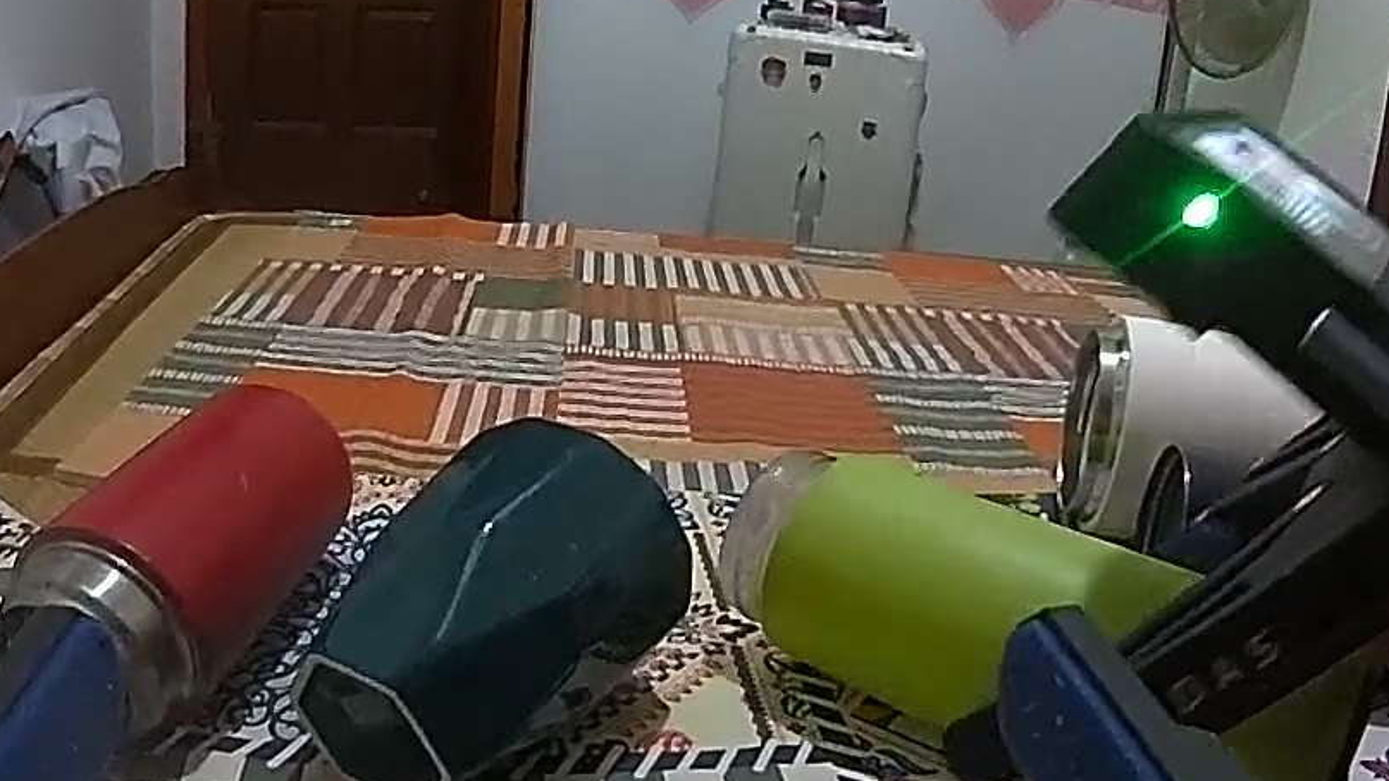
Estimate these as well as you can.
Suppose someone at the camera is told the red cup seen at <198, 541> is leftward of the dark teal cup seen at <500, 609>. Were they told the truth?
yes
For an arm entering from the left edge of the camera's view, which of the red cup seen at <198, 541> or the dark teal cup seen at <500, 609> is first in line?
the red cup
